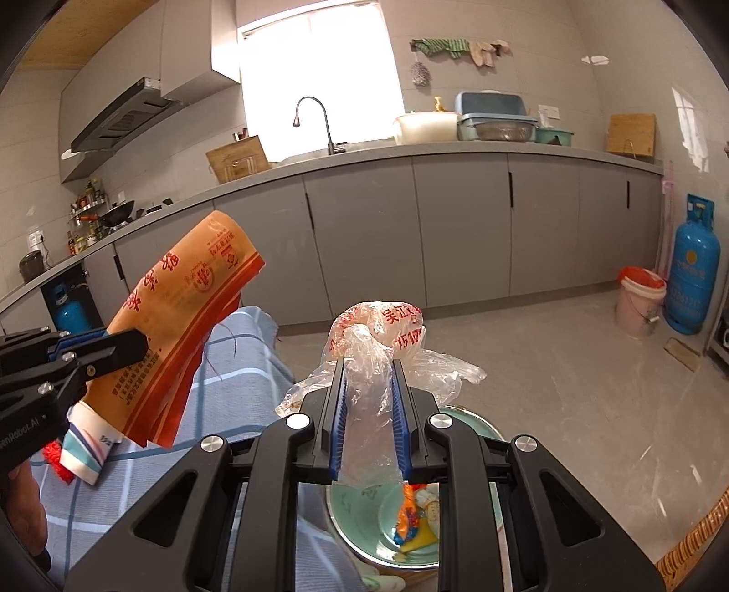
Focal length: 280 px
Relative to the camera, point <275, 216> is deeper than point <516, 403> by 0.308 meters.
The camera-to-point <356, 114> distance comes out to 1.346 meters.
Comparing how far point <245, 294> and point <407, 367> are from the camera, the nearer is point <407, 367>.
